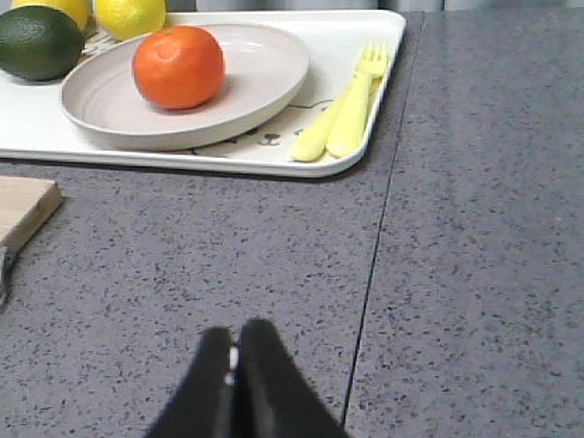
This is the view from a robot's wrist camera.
What's the depth of the point at column 21, row 280 in this frame? No need to be exact. Tell me briefly. -> The depth is 39 cm.
What's the camera's distance to the point at column 148, row 321? No need to be exact. Tell me briefly. -> Around 36 cm.
For the point at column 500, row 297 and the point at column 422, row 116, which is farther from the camera? Tell me briefly. -> The point at column 422, row 116.
How much distance lies between the point at column 98, row 68 and the point at column 497, row 158, point to point? No need to be exact. Tell me briefly. -> I'd say 33 cm.
